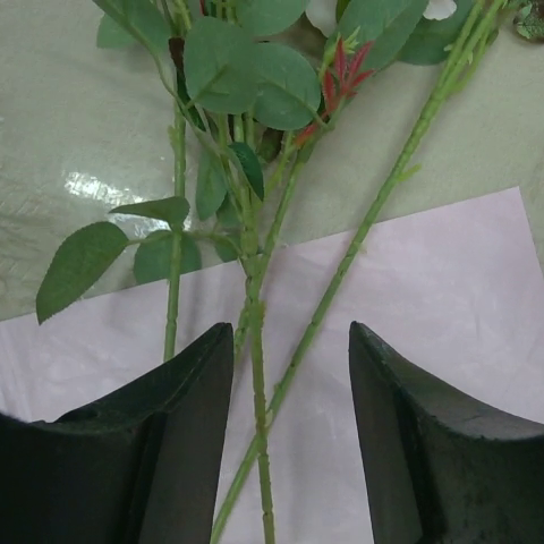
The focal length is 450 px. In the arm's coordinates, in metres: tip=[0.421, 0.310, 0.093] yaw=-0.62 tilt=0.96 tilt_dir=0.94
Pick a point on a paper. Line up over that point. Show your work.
Paper: at (445, 282)
Where the gripper would land: (288, 327)
Gap right in the picture ≈ 0.081 m
Gap up in the picture ≈ 0.023 m
Picture right, in the arm's axes = (cos(yaw), sin(yaw)) = (cos(-0.62), sin(-0.62)) = (0.814, -0.581)
Picture up, in the arm's axes = (-sin(yaw), cos(yaw)) = (0.581, 0.814)
Move = gap right × picture right + gap up × picture up = 0.081 × (0.814, -0.581) + 0.023 × (0.581, 0.814) = (0.079, -0.028) m
New position = tip + move = (0.421, 0.310) + (0.079, -0.028) = (0.500, 0.282) m
Distance to move = √(0.079² + (-0.028)²) = 0.084 m
Lined up before moving (within 0.02 m)? 0.084 ≥ 0.02, so no
